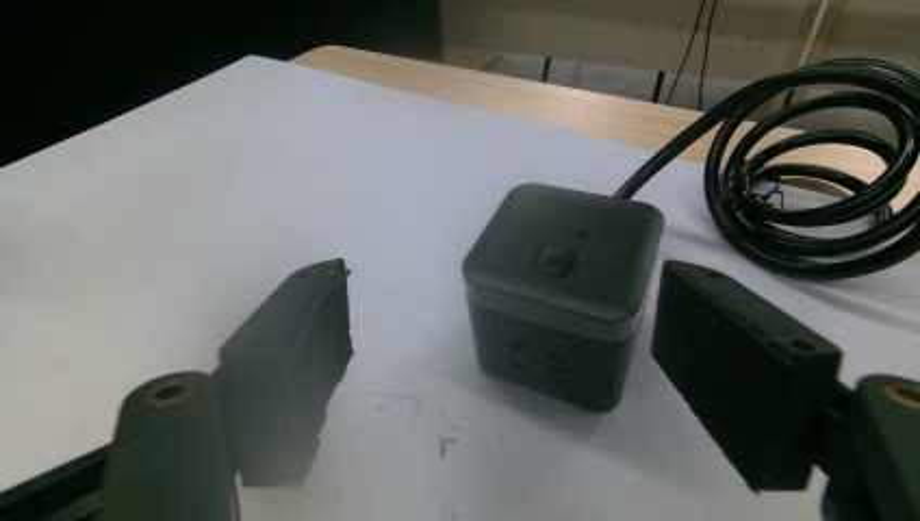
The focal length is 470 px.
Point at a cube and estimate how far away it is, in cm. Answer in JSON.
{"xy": [563, 287], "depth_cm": 14.8}
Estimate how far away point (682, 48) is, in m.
1.25
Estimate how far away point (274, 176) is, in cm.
33.1
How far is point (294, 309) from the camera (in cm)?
7.9
